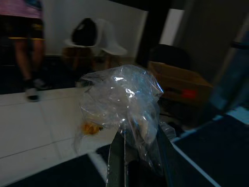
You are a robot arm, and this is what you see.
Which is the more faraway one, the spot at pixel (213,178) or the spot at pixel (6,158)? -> the spot at pixel (213,178)
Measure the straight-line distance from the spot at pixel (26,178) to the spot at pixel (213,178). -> approx. 47.3 inches
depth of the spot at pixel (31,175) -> approx. 35.5 inches
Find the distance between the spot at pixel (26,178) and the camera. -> approx. 34.8 inches
